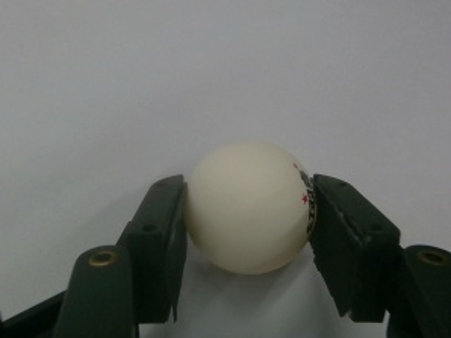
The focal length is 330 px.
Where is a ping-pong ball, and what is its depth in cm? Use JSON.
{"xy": [250, 208], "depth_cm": 7.1}
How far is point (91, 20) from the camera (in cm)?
17.8
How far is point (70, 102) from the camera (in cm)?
14.4
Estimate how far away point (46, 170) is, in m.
0.123
